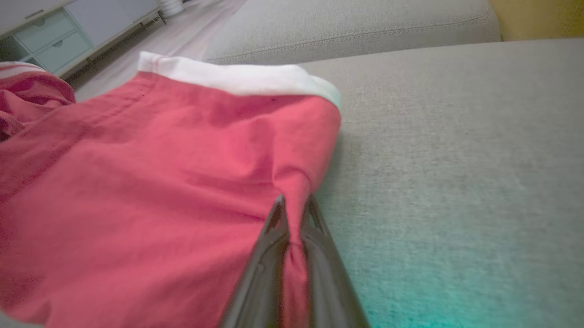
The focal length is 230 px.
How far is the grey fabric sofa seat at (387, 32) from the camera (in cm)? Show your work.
Real size ≈ 51.1 cm
Opposite edges: (219, 32), (499, 32)
Apparent size = 499 - 219 = 280 px
Distance = focal length × real size / apparent size = 230 × 51.1 / 280 = 42.0 cm
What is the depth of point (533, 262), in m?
0.077
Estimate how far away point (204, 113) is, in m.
0.146
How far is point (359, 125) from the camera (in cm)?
14.3
